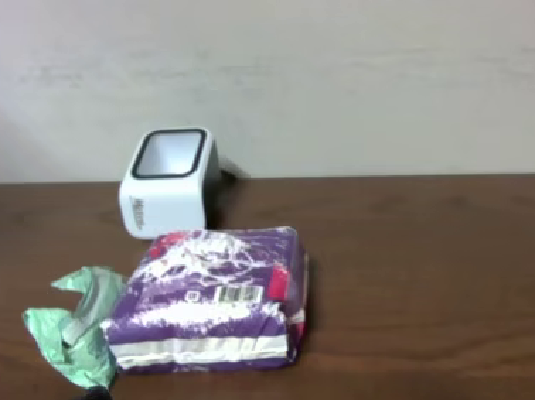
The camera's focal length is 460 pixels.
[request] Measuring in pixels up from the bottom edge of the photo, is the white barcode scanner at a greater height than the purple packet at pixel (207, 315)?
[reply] yes
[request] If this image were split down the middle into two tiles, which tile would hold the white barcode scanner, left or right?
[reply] left
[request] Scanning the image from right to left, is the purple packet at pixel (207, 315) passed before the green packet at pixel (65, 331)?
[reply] yes
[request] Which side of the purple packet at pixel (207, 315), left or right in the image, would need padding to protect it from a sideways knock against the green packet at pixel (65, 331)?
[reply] left
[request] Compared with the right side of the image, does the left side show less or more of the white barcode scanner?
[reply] more
